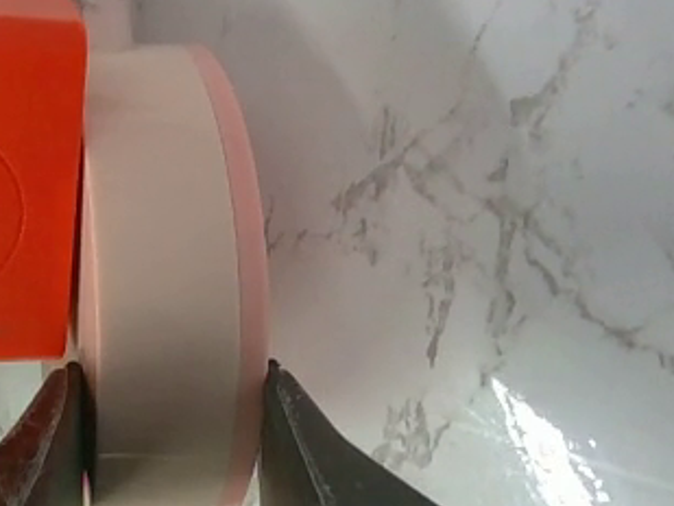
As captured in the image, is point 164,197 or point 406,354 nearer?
point 164,197

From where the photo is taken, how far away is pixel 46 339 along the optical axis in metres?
0.136

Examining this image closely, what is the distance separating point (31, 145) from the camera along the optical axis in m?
0.124

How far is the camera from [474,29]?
17.2 cm

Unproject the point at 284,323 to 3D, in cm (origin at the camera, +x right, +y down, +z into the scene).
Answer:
(-1.3, 1.7, 20.3)

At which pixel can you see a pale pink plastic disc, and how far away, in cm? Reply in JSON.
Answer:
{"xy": [162, 288], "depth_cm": 12.9}

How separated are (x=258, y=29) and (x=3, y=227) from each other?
0.091 metres

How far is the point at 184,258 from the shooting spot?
131mm

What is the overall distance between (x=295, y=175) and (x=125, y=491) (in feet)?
0.383

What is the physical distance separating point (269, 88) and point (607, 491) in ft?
0.359

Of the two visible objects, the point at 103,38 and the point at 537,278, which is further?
the point at 103,38

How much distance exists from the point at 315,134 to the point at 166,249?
0.071 meters

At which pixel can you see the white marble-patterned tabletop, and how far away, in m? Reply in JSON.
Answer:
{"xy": [546, 73], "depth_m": 0.166}

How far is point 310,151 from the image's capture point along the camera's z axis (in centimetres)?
19.4

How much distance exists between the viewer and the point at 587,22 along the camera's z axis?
0.161m

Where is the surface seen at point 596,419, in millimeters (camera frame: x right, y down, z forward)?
(48, 31, 169)

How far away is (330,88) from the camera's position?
0.621 feet

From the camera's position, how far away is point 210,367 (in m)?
0.133

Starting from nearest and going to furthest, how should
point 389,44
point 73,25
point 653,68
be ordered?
point 73,25 < point 653,68 < point 389,44
